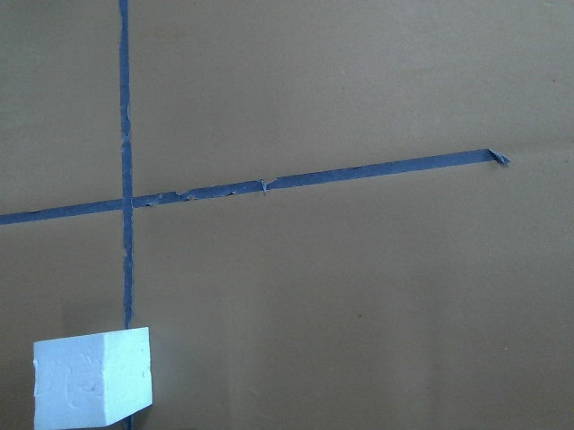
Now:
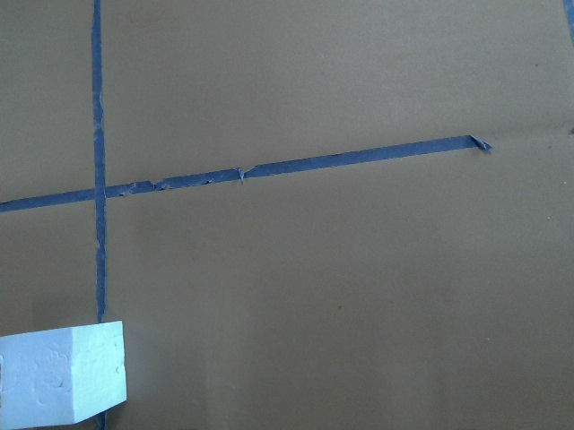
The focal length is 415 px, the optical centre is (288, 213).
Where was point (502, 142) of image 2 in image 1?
[520, 156]
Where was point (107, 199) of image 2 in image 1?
[134, 209]
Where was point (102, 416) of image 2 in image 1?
[129, 418]
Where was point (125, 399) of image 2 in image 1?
[151, 402]
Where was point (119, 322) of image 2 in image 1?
[146, 329]
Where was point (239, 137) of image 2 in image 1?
[261, 150]
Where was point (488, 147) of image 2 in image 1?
[506, 160]
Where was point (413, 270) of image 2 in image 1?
[432, 281]
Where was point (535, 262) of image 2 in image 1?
[553, 274]
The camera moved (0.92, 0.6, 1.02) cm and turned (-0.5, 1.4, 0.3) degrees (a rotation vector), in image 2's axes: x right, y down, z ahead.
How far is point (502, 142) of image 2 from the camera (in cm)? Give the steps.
In image 1: (520, 156)
Lens distortion: small
Corrected for the turn = (520, 156) rotated by (0.5, -1.4, -0.3) degrees = (507, 152)
Parallax in y = 152 - 142 = 10 px
Pixels from centre = 152 - 213 = -61 px
Depth = (focal length * move down - pixels from centre * move ahead) / parallax = (415 * 0.6 - (-61) * 1.02) / 10 = (249 - (-62.22)) / 10 = 311.22 / 10 = 31.1 cm
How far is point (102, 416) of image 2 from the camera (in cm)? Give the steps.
In image 1: (129, 418)
Lens distortion: small
Corrected for the turn = (129, 418) rotated by (0.5, -1.4, -0.3) degrees = (119, 416)
Parallax in x = 119 - 102 = 17 px
Pixels from centre = 119 - 288 = -169 px
Depth = (focal length * move right - pixels from centre * move ahead) / parallax = (415 * 0.92 - (-169) * 1.02) / 17 = (381.8 - (-172.38)) / 17 = 554.18 / 17 = 32.6 cm
